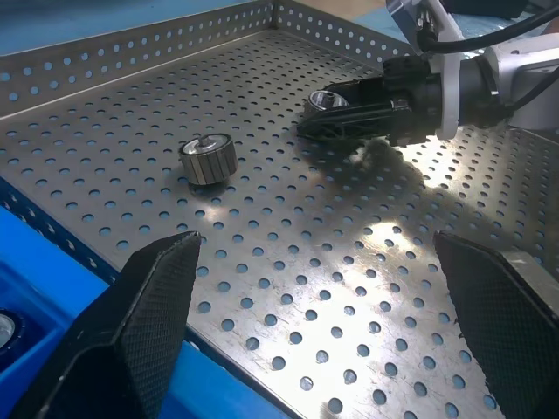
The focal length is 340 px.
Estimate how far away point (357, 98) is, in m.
0.295
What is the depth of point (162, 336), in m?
0.074
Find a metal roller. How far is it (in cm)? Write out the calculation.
Position in the image: (208, 157)
Endpoints: (184, 165), (235, 152)
Apparent size = √((235 − 184)² + (165 − 152)²) = 53 px
True size ≈ 3.5 cm
Distance = focal length × true size ÷ apparent size = 340 × 3.5 ÷ 53 = 22.5 cm
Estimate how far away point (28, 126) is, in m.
0.262
